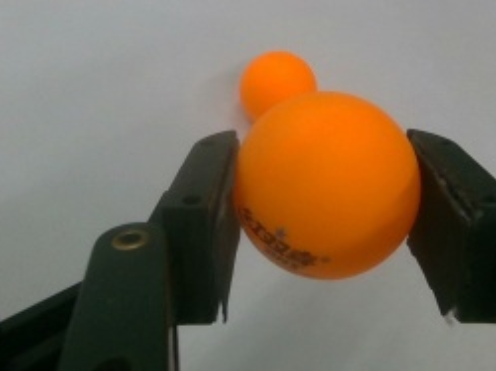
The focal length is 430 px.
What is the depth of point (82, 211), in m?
0.184
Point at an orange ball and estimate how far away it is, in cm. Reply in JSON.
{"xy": [328, 169], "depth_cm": 6.7}
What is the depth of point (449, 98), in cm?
28.0
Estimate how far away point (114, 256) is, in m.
0.062
